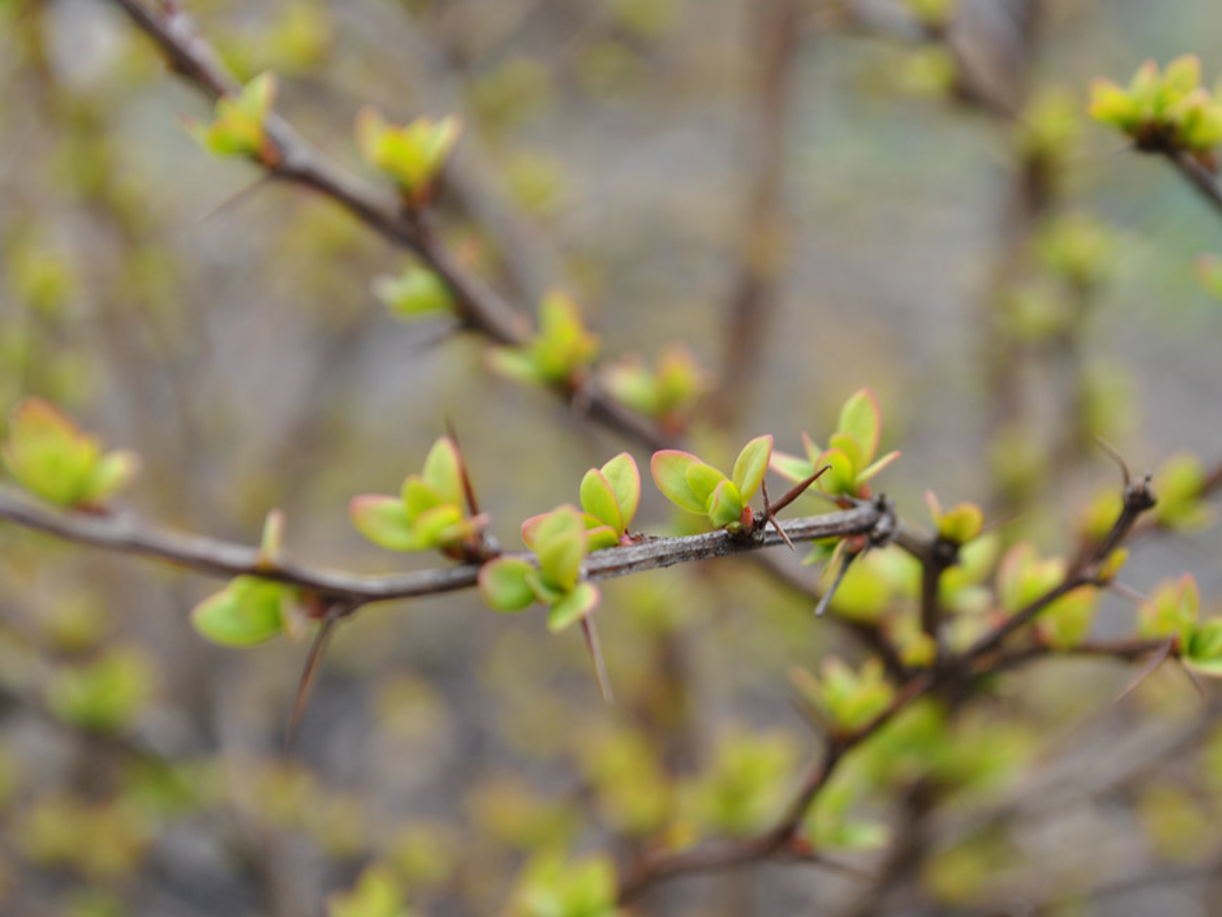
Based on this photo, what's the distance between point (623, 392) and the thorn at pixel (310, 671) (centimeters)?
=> 6.6 cm.
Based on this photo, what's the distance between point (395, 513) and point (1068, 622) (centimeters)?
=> 7.4 cm.
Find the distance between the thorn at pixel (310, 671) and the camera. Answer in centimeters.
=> 13.4 cm.
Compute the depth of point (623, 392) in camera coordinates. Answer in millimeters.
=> 185 mm.
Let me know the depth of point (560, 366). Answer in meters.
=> 0.173 m.
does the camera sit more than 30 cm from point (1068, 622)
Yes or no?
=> No.
